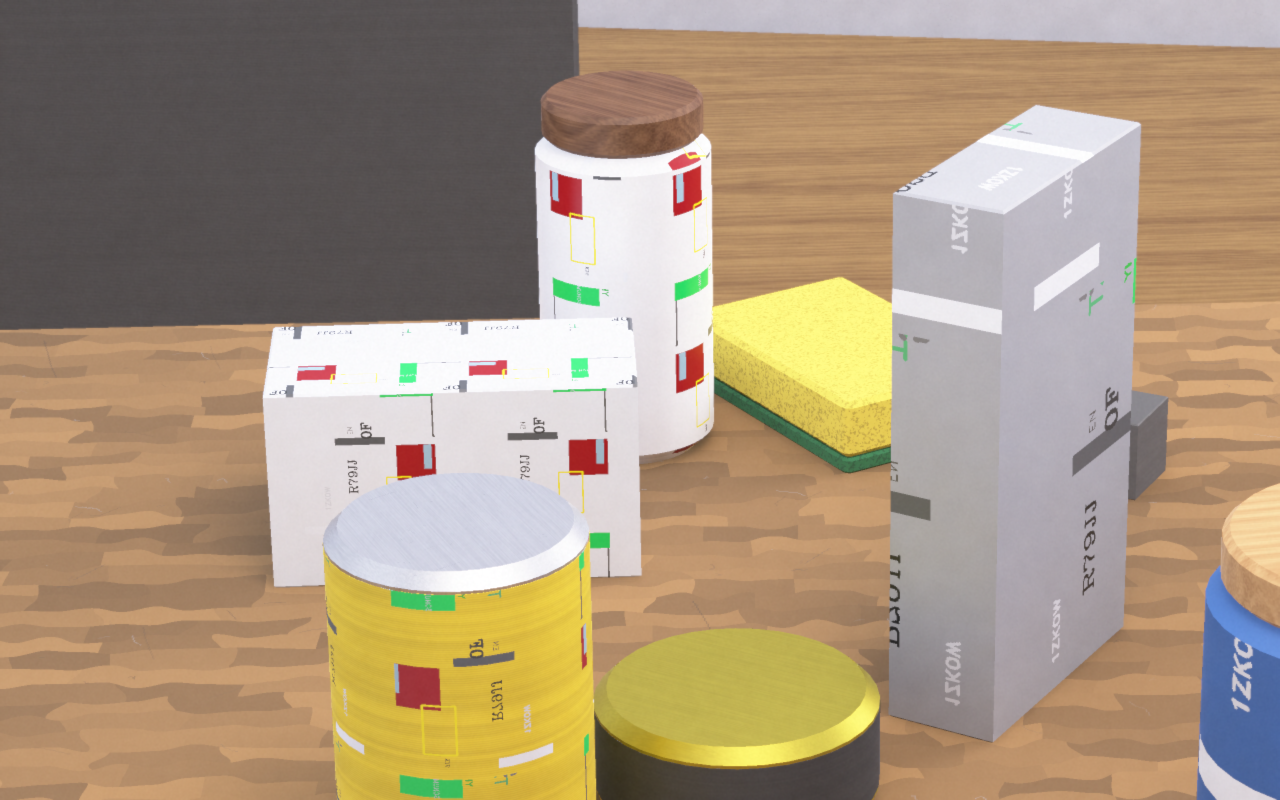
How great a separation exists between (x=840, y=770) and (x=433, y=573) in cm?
14.9

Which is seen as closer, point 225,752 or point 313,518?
point 225,752

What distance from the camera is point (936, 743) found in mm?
1157

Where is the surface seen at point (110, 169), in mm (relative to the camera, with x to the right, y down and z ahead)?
(-371, -161, 2646)

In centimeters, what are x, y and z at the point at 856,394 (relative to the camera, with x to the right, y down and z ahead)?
(7.7, -0.2, 134.2)

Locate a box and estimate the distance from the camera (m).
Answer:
(1010, 416), 1.120 m

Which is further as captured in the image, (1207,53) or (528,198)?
(1207,53)

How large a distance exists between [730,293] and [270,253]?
1198 mm

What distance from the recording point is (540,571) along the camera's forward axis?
3.366 feet

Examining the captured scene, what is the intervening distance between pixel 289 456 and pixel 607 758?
19.7 centimetres

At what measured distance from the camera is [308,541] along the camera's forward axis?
4.135 ft

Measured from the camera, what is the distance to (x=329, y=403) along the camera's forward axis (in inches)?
48.87

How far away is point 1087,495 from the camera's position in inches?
46.50

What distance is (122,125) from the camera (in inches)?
103.70

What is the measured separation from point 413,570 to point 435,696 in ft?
0.119

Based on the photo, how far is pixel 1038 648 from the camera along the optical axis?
3.843 ft

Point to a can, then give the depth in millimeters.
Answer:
[737, 721], 1097 millimeters

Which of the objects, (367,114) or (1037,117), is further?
(367,114)

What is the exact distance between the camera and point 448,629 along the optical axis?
1.021 meters
